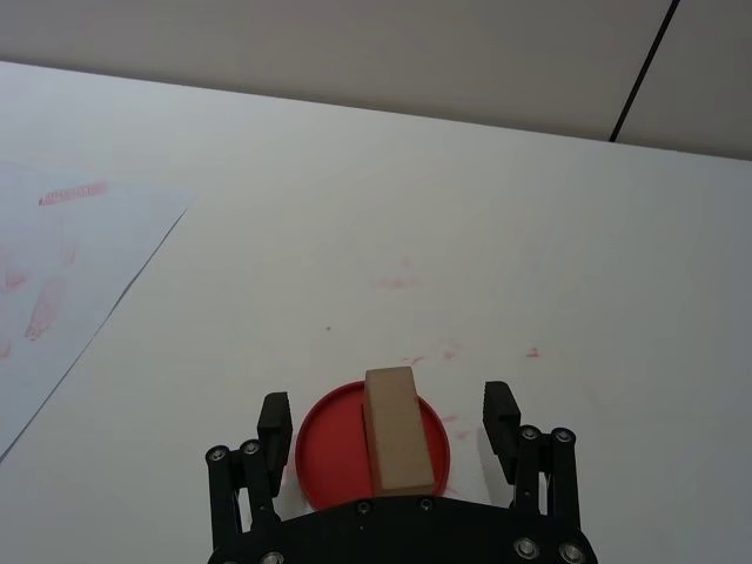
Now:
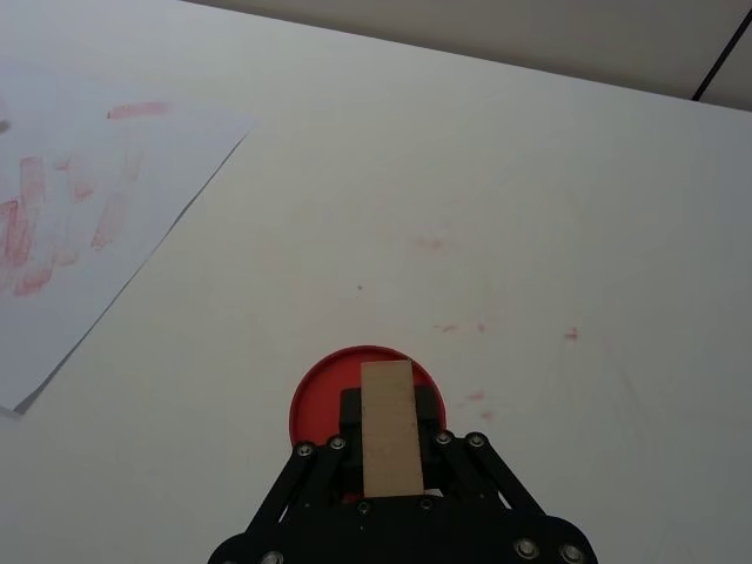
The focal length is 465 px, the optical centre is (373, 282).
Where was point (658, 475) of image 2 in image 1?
[628, 475]
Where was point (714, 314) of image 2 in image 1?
[657, 322]
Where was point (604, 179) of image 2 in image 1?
[544, 211]
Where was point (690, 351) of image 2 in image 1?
[640, 358]
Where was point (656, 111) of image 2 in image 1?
[581, 150]
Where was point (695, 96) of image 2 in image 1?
[611, 137]
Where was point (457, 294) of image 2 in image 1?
[422, 325]
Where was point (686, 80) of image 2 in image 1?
[602, 123]
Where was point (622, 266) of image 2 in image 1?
[569, 286]
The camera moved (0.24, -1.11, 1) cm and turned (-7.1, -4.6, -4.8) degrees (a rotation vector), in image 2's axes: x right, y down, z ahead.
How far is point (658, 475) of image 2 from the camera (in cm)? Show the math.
Same point in image 1: (628, 475)
Lens distortion: small
With the camera's turn undone = (628, 475) rotated by (7.1, 4.6, 4.8) degrees = (651, 439)
Parallax in y = 439 - 475 = -36 px
Pixels from centre = 439 - 282 = 157 px
Depth = (focal length × move down - pixels from centre × move ahead) / parallax = (465 × (-1.11) - 157 × 1) / (-36) = (-516.15 - 157) / (-36) = -673.15 / (-36) = 18.7 cm
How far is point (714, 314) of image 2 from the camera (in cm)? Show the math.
Same point in image 1: (657, 322)
Lens distortion: small
With the camera's turn undone = (657, 322) rotated by (7.1, 4.6, 4.8) degrees = (707, 291)
Parallax in y = 291 - 314 = -23 px
Pixels from centre = 291 - 282 = 9 px
Depth = (focal length × move down - pixels from centre × move ahead) / parallax = (465 × (-1.11) - 9 × 1) / (-23) = (-516.15 - 9) / (-23) = -525.15 / (-23) = 22.8 cm
